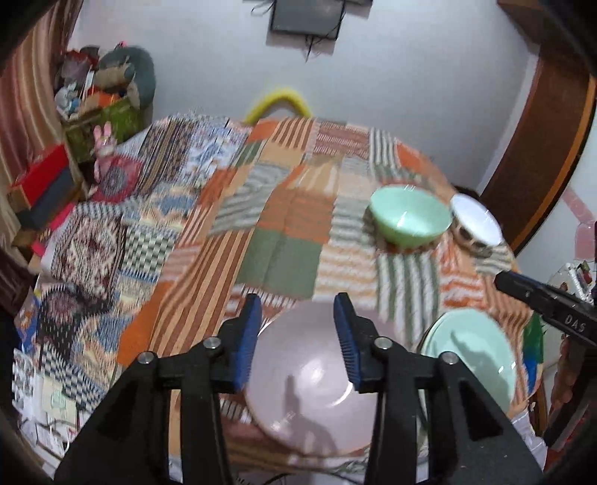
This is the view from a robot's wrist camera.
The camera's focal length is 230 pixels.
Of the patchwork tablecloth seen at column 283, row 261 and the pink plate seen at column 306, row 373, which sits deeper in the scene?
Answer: The patchwork tablecloth.
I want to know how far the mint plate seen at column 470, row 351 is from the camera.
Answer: 22.3 cm.
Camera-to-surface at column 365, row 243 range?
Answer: 35.5 cm.
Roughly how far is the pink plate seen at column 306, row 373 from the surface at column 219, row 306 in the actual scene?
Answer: 13.9 cm.
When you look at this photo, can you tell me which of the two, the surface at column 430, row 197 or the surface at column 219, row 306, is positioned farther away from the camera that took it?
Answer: The surface at column 430, row 197.
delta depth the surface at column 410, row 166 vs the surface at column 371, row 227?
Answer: 29.0 cm.
